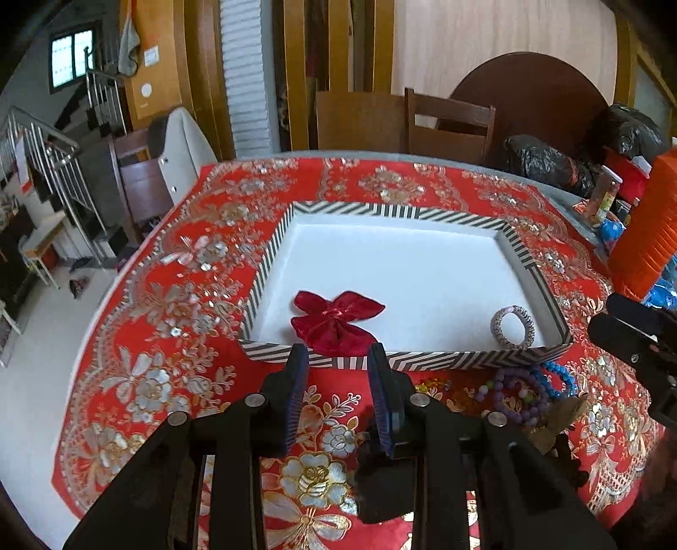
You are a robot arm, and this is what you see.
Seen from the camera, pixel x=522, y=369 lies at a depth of 20.5cm.
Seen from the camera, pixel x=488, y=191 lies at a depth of 48.8cm.
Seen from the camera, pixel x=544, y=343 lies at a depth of 22.6cm.
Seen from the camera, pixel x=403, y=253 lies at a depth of 32.7cm.
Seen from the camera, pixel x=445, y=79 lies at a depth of 82.1cm.
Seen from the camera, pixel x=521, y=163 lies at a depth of 66.6cm.
